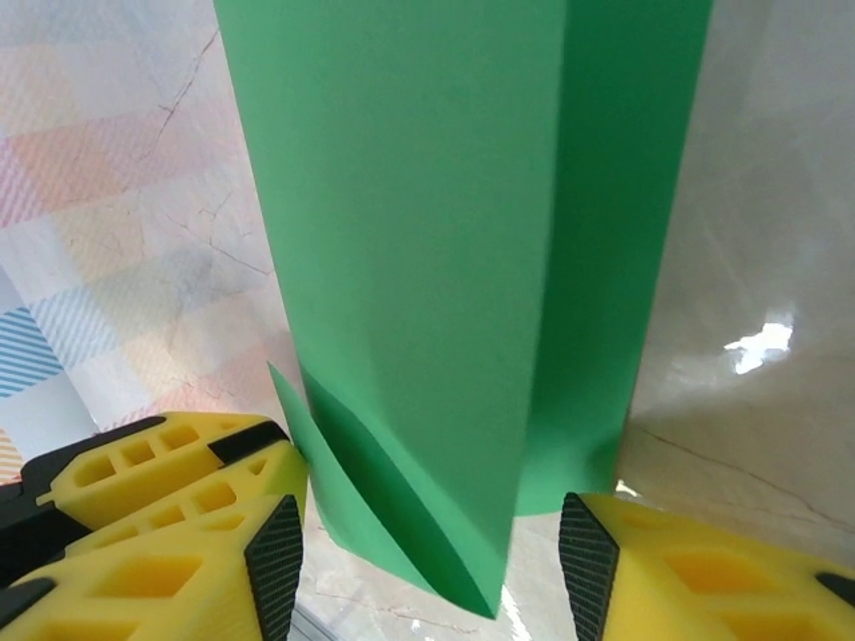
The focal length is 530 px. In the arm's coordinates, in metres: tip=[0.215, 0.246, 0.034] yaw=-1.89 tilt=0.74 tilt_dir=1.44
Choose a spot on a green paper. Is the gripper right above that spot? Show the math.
Green paper: at (468, 160)
Going straight down, the gripper lands at: (496, 455)
Error right in the picture ≈ -0.009 m
Error up in the picture ≈ 0.058 m
Picture right, in the arm's axes = (cos(yaw), sin(yaw)) = (cos(-1.89), sin(-1.89)) = (-0.314, -0.949)
Picture up, in the arm's axes = (-sin(yaw), cos(yaw)) = (0.949, -0.314)
Move = error right × picture right + error up × picture up = -0.009 × (-0.314, -0.949) + 0.058 × (0.949, -0.314) = (0.058, -0.010) m
Target = tip + move = (0.215, 0.246) + (0.058, -0.010) = (0.273, 0.236) m
Distance to move = √(0.058² + (-0.010)²) = 0.059 m
Lined up (within 0.02 m)? 0.059 ≥ 0.02, so no
